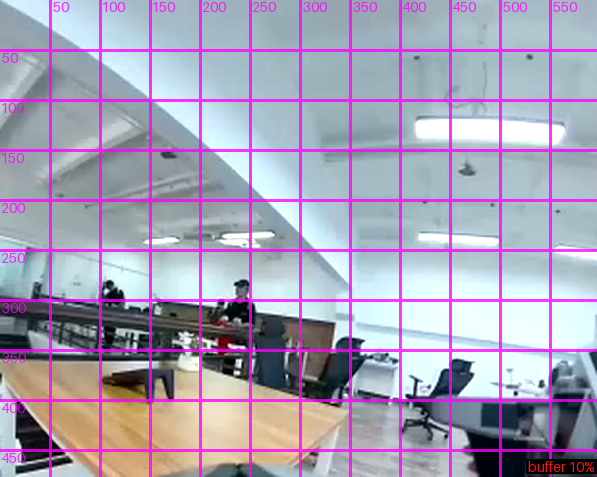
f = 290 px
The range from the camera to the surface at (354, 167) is 4.29 metres.
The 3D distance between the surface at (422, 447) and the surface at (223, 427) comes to 3.36 metres.
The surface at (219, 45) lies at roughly 2.01 metres from the camera.
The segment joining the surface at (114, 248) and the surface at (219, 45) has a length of 5.70 metres.
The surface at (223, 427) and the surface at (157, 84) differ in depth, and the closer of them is the surface at (223, 427).
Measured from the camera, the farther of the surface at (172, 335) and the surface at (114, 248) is the surface at (114, 248).
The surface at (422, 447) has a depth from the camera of 2.85 metres.
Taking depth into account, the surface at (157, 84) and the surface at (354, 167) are 3.17 metres apart.
